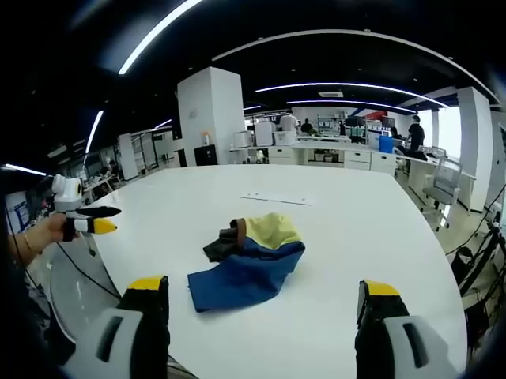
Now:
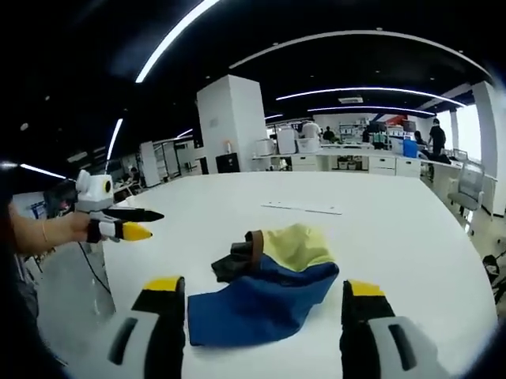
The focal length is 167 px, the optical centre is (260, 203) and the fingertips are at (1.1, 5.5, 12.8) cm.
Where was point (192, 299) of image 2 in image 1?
[190, 277]
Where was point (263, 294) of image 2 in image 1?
[248, 267]
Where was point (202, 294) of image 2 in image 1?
[198, 272]
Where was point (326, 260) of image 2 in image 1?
[294, 240]
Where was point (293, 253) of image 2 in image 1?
[270, 236]
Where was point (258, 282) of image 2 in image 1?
[243, 258]
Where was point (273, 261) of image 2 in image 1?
[255, 242]
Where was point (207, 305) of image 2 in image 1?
[203, 279]
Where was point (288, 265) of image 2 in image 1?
[266, 244]
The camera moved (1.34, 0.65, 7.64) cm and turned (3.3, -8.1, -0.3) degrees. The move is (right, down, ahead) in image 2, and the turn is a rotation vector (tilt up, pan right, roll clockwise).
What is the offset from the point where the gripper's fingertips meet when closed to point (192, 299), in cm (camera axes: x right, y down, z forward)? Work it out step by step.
Match in image 1: (190, 277)
Lens distortion: too large to triangulate
Depth ≈ 22.9 cm
Right of the camera ≈ -11.4 cm
Down from the camera ≈ 16.2 cm
Offset = (right, down, depth) − fingertips = (-11.4, 16.2, 22.9) − (1.1, 5.5, 12.8) = (-12.5, 10.7, 10.1) cm
Would the fingertips close on that exact spot? no
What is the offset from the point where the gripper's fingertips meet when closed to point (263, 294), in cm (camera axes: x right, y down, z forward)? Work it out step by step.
Match in image 1: (248, 267)
Lens distortion: too large to triangulate
Depth ≈ 21.3 cm
Right of the camera ≈ 0.4 cm
Down from the camera ≈ 13.0 cm
Offset = (right, down, depth) − fingertips = (0.4, 13.0, 21.3) − (1.1, 5.5, 12.8) = (-0.7, 7.5, 8.5) cm
Would the fingertips close on that exact spot? no
